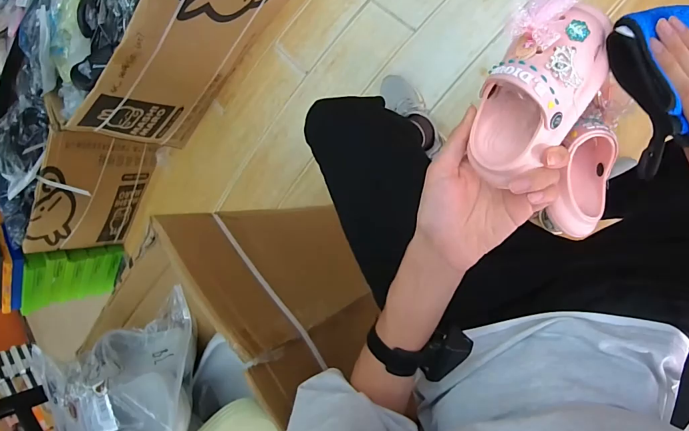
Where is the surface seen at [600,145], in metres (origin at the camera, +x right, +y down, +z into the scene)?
(0.244, -0.068, 0.336)

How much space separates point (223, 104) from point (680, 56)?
1.469 metres

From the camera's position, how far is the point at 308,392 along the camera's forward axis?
1.350ft

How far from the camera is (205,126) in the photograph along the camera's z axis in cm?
147.3

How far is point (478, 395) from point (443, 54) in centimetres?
93.5

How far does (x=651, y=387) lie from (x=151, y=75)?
1340mm

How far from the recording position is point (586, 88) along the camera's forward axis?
25.5cm

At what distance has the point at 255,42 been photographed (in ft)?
4.508

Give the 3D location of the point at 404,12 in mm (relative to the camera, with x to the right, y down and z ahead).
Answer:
(158, -623, 1151)

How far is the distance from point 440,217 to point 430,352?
0.164 m

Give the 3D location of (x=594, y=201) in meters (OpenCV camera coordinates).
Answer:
(0.223, -0.011, 0.319)

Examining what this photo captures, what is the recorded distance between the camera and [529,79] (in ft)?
0.788

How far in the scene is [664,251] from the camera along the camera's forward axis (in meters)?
0.432

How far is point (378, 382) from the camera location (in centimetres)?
41.1

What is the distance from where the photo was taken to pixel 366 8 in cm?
121.9

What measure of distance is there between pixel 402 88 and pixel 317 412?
3.014ft

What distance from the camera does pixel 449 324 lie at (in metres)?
0.418
